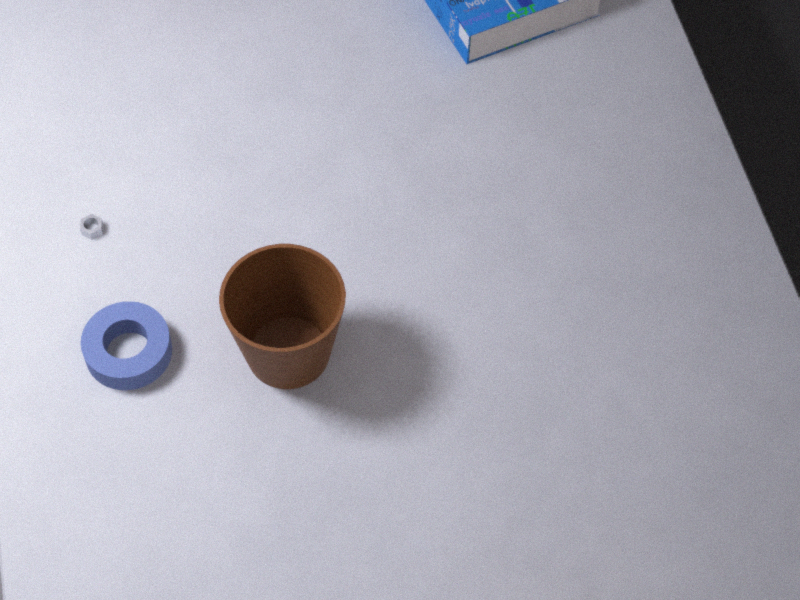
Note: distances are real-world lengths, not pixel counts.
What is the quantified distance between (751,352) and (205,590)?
0.426m

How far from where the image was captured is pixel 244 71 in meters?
1.183

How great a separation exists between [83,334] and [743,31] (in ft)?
2.407

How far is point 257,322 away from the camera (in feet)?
3.429

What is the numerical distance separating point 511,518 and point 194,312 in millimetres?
279

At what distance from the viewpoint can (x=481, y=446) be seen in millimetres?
1011

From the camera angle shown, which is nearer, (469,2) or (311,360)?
(311,360)

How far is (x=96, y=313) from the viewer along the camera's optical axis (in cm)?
104.0

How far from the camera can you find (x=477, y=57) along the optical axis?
119.2 centimetres

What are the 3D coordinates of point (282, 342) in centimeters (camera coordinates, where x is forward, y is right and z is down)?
(104.7, -8.5, 3.1)

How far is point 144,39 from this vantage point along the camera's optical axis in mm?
1199

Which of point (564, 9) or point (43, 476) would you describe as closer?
point (43, 476)

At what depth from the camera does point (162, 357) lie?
1.023 m

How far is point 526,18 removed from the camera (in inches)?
46.45

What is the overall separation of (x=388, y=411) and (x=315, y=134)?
0.253 meters

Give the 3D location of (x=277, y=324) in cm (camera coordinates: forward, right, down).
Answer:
(105.5, -9.0, 1.8)

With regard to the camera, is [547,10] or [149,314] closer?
[149,314]
